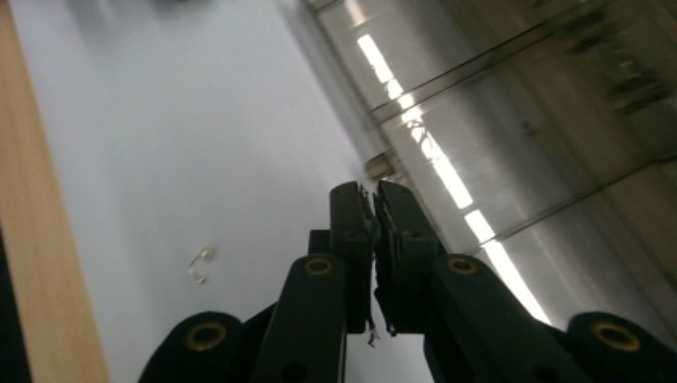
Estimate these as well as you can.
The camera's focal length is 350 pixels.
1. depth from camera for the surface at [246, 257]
15.9 centimeters.
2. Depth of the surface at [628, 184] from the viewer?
15.0 centimeters.
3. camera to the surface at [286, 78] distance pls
17.7 centimeters.
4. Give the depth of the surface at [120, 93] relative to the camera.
18.3 centimeters.
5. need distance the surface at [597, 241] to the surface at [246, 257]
15.3 centimeters.
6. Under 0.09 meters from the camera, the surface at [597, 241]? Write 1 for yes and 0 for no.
0
